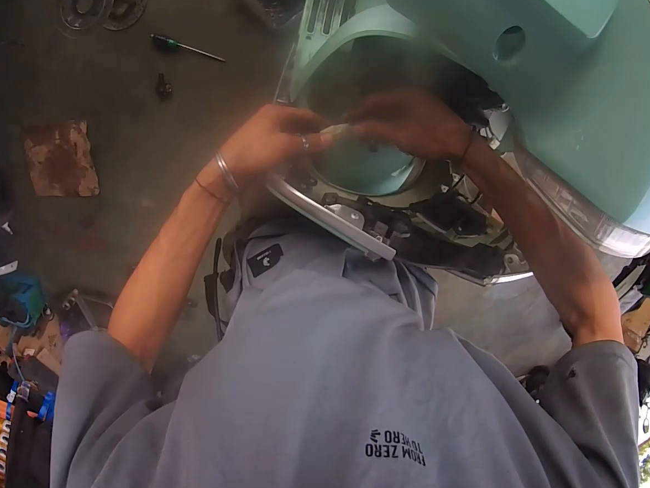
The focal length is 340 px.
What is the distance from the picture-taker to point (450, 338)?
322 millimetres

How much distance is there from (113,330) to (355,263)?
1.012 feet

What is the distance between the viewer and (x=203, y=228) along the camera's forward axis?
13.44 inches

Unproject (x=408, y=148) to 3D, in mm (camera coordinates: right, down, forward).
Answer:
(87, -100, 338)

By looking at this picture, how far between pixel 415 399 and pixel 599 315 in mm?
219

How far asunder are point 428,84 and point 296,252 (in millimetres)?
251

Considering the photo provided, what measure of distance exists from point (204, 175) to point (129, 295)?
15.4 centimetres

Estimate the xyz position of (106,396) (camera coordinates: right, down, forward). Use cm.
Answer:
(-17.7, 12.3, 21.4)

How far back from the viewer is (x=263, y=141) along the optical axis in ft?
1.10

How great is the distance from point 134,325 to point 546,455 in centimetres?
40.3

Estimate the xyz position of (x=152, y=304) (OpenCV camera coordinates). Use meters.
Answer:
(-0.182, 0.063, 0.324)

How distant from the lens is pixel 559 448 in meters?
0.18

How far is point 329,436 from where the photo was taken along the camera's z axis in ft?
0.60

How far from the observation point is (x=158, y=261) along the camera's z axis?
1.068 feet

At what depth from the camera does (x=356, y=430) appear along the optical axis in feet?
0.62

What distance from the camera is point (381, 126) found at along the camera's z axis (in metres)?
0.35

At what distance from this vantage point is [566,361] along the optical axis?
0.25 m
